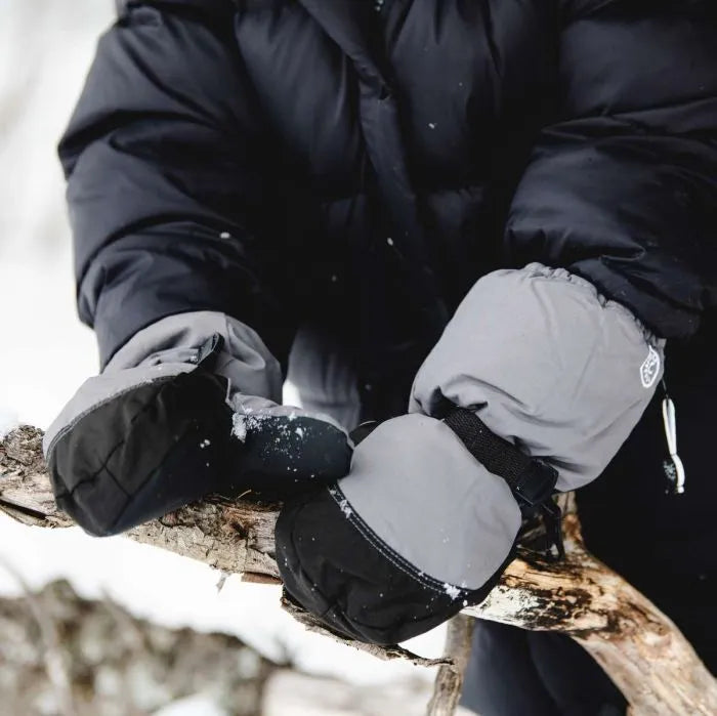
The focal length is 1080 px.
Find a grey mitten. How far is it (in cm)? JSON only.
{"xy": [458, 476], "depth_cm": 60.0}
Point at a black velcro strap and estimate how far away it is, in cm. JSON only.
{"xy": [504, 458], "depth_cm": 62.4}
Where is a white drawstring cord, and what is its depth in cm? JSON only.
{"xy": [672, 445], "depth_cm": 76.1}
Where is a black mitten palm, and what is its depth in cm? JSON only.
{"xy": [180, 441], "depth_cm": 56.1}
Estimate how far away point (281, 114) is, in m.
0.77
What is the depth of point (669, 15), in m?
0.69
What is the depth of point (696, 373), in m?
0.79
